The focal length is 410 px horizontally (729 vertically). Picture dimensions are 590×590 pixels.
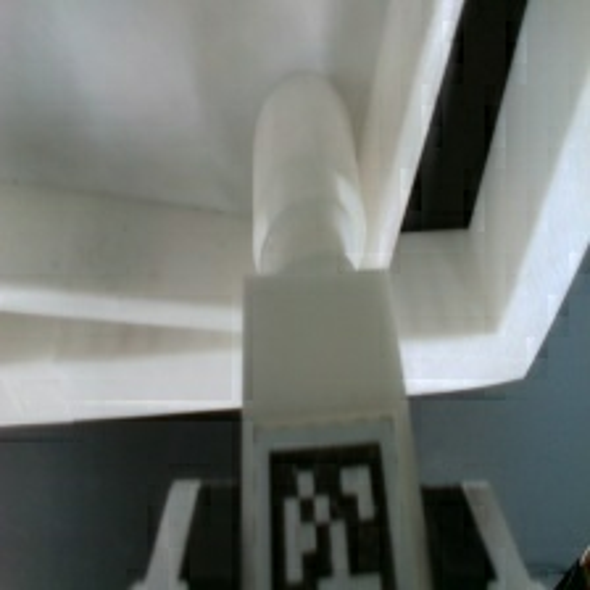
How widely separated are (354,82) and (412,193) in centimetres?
3.7

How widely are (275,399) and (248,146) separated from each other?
0.241 ft

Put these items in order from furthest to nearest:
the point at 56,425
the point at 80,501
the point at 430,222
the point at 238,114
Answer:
1. the point at 80,501
2. the point at 56,425
3. the point at 430,222
4. the point at 238,114

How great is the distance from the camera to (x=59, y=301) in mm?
126

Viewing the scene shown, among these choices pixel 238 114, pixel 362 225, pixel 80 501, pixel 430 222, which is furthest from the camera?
pixel 80 501

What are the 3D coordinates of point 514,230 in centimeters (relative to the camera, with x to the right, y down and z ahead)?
(6.9, -1.1, 13.3)

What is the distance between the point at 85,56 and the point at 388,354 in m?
0.10

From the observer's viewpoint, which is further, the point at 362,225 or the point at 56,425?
the point at 56,425

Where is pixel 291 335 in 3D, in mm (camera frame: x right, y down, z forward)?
(-2, 5, 80)

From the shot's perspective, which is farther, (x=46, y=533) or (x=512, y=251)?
(x=46, y=533)

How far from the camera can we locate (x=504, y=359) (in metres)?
0.15

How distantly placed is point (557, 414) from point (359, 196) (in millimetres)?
188

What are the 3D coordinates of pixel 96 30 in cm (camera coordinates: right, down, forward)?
(-5.7, -4.1, 11.8)

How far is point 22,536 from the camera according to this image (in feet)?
0.83

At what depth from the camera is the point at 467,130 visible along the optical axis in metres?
0.14

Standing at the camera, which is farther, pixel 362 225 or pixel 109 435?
pixel 109 435

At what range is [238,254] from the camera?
0.466ft

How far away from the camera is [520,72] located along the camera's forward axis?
128mm

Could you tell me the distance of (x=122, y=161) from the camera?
13.7 cm

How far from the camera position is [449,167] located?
14.9 cm

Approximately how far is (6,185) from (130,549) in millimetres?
177

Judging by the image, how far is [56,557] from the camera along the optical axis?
0.27m

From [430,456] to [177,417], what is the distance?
0.14 meters
